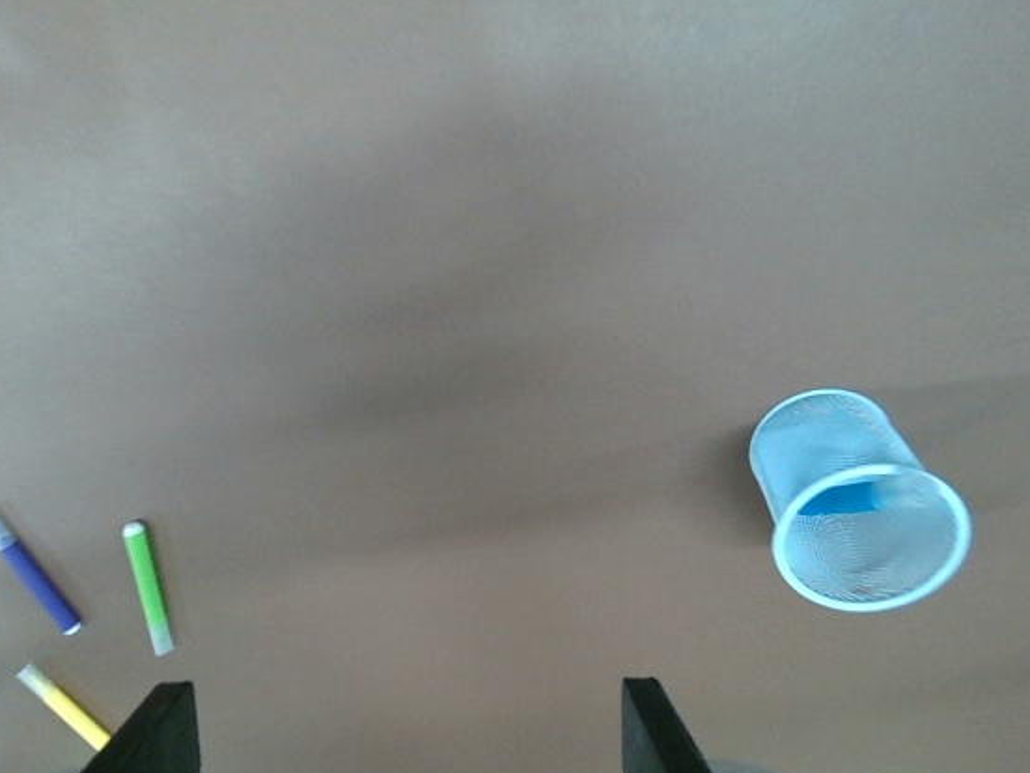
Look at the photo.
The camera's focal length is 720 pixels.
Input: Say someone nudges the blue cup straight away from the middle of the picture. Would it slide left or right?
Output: Right.
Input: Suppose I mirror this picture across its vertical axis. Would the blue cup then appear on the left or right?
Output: Left.
